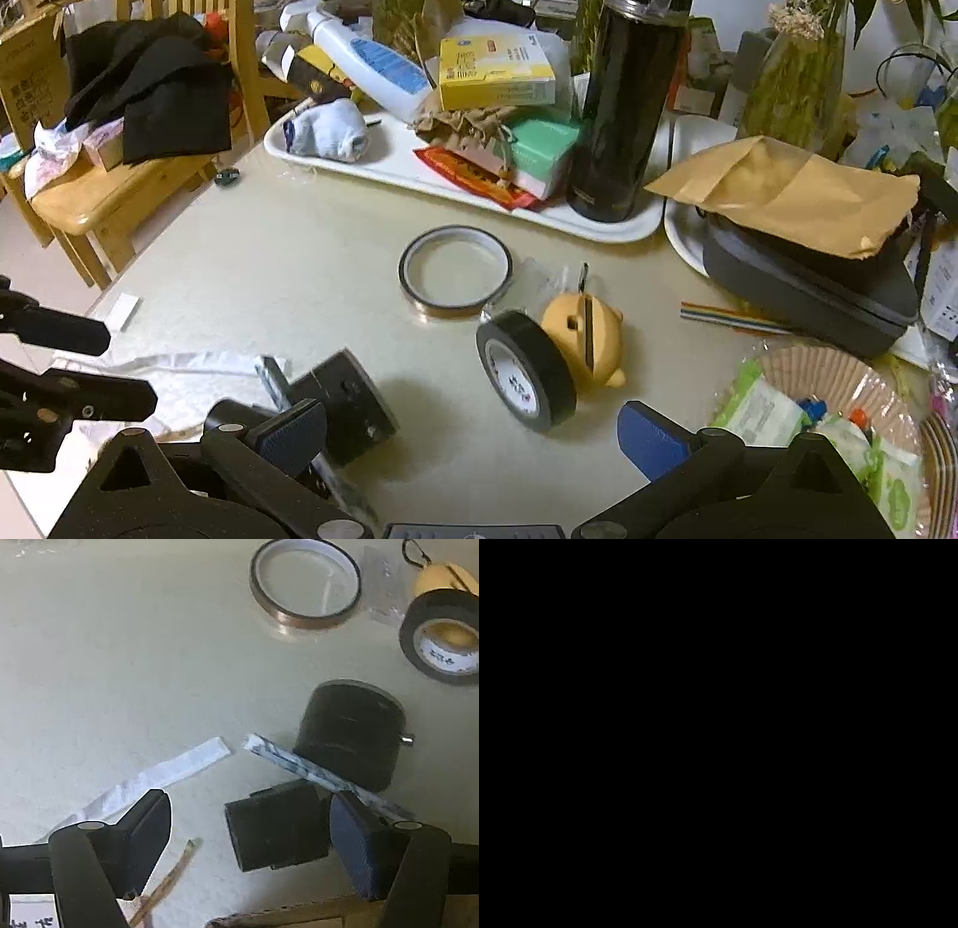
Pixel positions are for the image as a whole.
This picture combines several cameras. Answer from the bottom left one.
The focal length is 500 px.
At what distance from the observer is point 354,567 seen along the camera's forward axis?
14.32 inches

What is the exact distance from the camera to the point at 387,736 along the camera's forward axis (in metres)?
0.256

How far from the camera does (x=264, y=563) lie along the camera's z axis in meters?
0.370

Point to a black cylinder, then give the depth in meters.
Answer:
(349, 730), 0.253 meters

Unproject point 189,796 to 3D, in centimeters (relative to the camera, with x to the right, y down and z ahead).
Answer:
(-2.9, 3.7, 28.9)

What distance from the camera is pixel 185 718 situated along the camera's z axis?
31.0cm

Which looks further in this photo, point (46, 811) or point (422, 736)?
point (422, 736)

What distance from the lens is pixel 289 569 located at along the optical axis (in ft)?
1.213

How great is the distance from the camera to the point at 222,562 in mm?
368

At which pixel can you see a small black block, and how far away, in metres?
(274,834), 0.242 metres

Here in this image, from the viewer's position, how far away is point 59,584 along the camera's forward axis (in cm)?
34.9

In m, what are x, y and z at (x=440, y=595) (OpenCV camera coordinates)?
(0.126, -0.084, 0.285)

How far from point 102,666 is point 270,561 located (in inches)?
6.11

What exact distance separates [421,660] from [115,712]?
208 mm

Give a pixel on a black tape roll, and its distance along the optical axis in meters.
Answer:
[452,638], 0.316 meters

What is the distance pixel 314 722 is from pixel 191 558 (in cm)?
18.4

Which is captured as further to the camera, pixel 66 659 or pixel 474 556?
pixel 474 556

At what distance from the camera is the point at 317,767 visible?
0.257m

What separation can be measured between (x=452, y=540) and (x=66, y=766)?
37.8 centimetres

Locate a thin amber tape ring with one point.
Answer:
(305,581)

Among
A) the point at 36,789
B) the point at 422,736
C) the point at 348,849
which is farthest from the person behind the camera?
the point at 422,736
